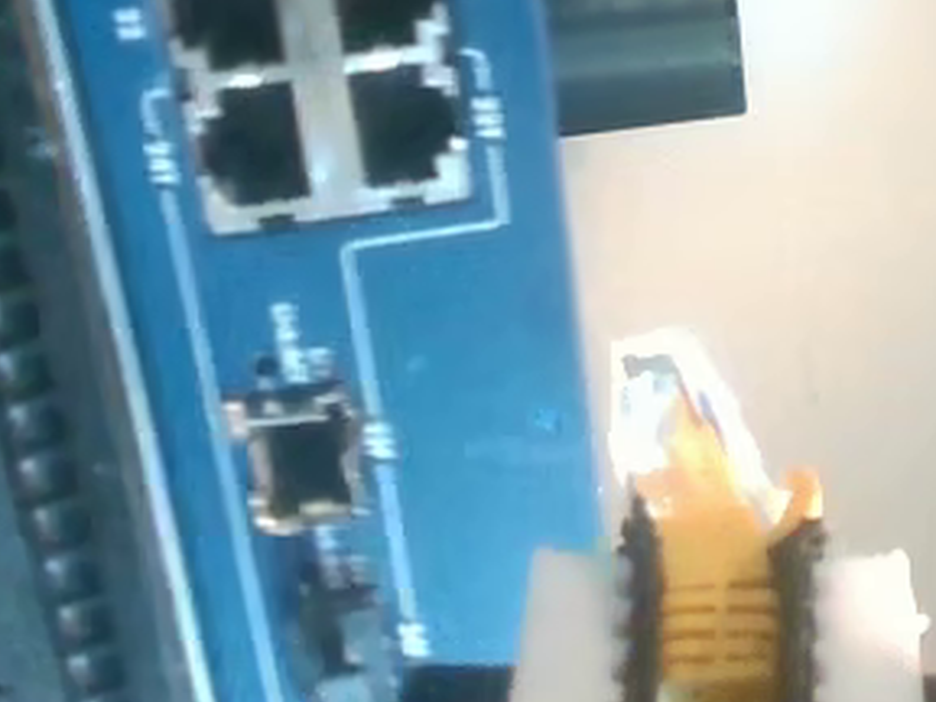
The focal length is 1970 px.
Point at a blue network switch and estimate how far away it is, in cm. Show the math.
Pixel: (320, 154)
Edges: (87, 169), (546, 76)
Size in the image = sqrt((546 - 87)^2 + (169 - 76)^2) = 468 px
Actual size: about 4.4 cm
Distance = focal length * actual size / size in the image = 1970 * 4.4 / 468 = 18.5 cm
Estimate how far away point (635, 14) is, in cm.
345.6
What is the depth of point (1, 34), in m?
0.173
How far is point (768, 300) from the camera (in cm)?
447.0
